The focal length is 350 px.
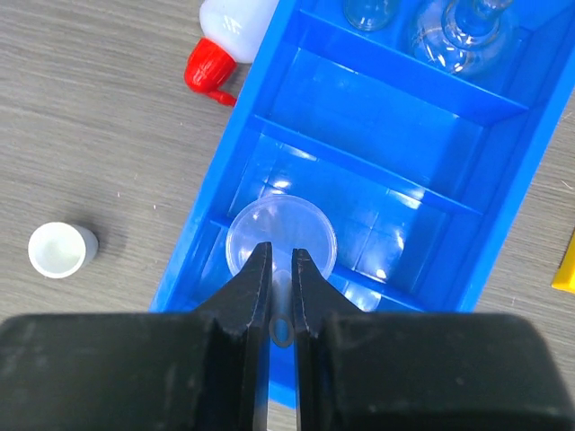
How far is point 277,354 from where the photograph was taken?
280 mm

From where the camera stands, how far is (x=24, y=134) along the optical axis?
31.5 cm

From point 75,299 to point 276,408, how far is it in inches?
8.30

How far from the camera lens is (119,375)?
30 millimetres

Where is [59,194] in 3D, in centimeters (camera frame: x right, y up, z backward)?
(-20.9, 1.9, -31.7)

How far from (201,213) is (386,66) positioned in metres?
0.18

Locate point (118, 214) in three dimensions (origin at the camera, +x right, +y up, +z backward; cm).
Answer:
(-15.5, 0.1, -31.7)

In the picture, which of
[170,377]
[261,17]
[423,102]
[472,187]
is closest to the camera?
[170,377]

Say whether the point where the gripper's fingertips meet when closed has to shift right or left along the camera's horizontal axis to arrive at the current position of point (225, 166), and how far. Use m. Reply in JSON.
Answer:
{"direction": "left", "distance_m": 0.038}

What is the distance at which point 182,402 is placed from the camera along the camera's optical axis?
3.6 cm

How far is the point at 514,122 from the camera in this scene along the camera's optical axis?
0.26 metres

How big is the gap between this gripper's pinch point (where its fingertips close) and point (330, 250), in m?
0.05

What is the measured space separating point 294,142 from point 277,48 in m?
0.08

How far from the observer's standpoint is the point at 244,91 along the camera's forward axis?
0.23 metres

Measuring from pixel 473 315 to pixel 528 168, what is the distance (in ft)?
0.79

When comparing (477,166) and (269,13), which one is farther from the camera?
(477,166)

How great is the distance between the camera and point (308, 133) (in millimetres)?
309

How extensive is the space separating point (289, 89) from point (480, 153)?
171 mm

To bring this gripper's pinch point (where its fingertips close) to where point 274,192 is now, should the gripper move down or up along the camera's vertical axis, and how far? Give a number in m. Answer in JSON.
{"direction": "up", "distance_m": 0.038}

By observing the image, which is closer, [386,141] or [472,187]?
[472,187]

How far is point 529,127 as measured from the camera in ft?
0.77

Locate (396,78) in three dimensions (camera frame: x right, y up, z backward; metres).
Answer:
(0.089, 0.113, -0.289)

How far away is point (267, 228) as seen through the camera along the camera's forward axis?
0.626 feet

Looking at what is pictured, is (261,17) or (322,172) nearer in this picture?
(261,17)

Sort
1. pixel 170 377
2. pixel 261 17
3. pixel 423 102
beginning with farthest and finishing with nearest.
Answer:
pixel 423 102 > pixel 261 17 > pixel 170 377

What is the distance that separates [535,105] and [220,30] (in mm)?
232

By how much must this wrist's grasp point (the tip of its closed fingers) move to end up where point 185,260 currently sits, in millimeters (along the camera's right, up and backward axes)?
(-66, -12, -83)
